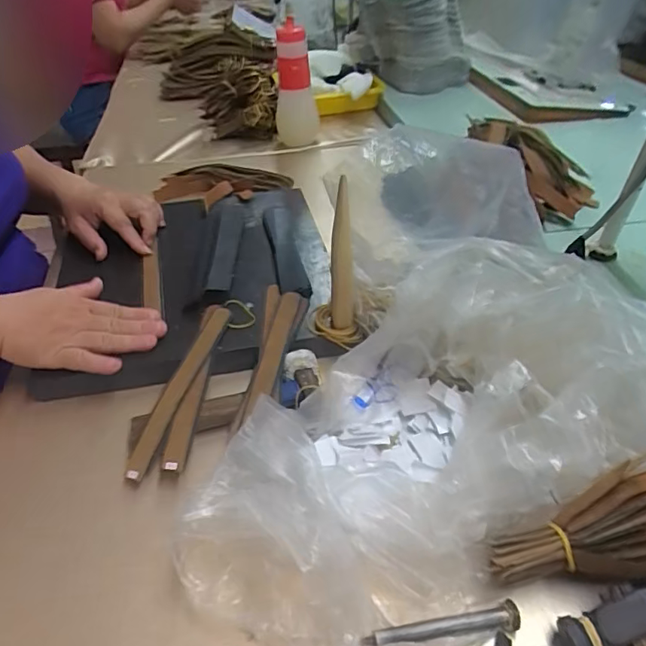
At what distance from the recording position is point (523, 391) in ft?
1.199

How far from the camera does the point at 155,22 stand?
1.183 meters

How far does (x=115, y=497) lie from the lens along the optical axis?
1.282 ft

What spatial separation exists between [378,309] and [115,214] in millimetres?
316

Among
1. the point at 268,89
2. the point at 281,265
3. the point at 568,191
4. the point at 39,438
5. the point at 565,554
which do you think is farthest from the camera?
the point at 268,89

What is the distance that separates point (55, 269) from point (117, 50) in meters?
0.913

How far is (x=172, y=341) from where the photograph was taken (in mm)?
477

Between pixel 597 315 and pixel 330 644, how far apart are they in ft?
0.901

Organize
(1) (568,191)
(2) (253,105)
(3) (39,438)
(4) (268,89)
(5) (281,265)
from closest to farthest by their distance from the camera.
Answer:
1. (3) (39,438)
2. (5) (281,265)
3. (1) (568,191)
4. (2) (253,105)
5. (4) (268,89)

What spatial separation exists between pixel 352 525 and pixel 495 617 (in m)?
0.101

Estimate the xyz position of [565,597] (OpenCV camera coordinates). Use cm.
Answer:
(15.6, 17.6, 33.3)

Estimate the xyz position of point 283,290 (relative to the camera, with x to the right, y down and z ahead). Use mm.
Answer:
(-39, -33, 516)

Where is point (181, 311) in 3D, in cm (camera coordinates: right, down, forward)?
(-13.7, -1.1, 50.5)

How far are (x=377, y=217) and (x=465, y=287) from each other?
0.583 feet

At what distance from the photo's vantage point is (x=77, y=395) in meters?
0.463

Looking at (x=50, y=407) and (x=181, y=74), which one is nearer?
(x=50, y=407)

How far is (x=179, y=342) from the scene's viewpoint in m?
0.475

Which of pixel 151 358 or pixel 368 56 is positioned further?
pixel 368 56

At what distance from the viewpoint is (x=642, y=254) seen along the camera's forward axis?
55.3cm

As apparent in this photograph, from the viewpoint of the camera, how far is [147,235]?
0.589 metres

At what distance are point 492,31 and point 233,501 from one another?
1043 mm

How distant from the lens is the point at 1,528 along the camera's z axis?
387 mm

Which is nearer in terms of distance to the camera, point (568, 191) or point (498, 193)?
point (498, 193)
